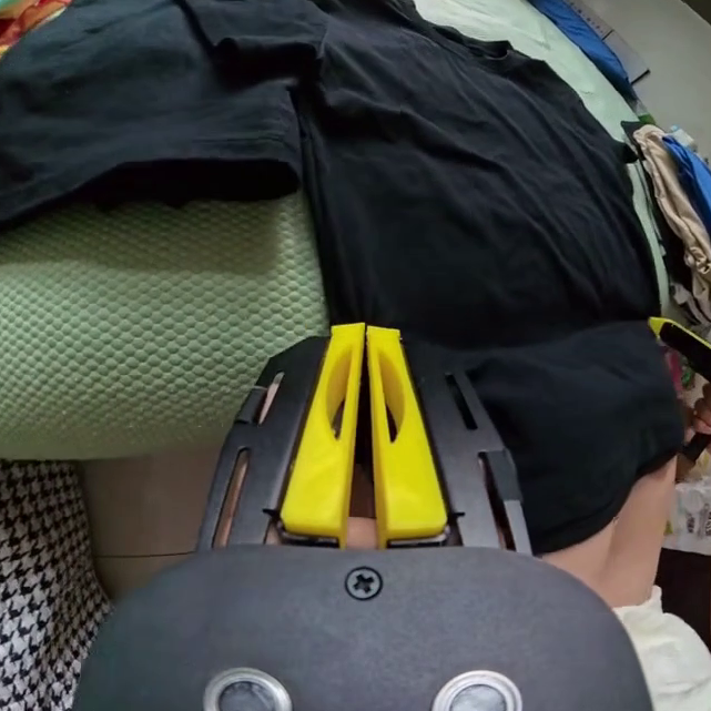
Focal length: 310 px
In this picture, how far from the camera is point (229,361)?
18.9 cm
In this picture, how far from the camera is point (458,271)?
22.9 cm
In this picture, how far from the camera is point (577,212)?
29.0 cm
In this picture, how far from the camera is point (349,97)?
20.6 cm
In this picture, how far from the camera is point (281,244)?
19.9 cm
In this picture, how far from the camera is point (526,336)?
25.6 cm
Range to point (476,345)?
23.7 cm
Give me the direct distance from point (281,244) to point (458,271).
13.5 cm
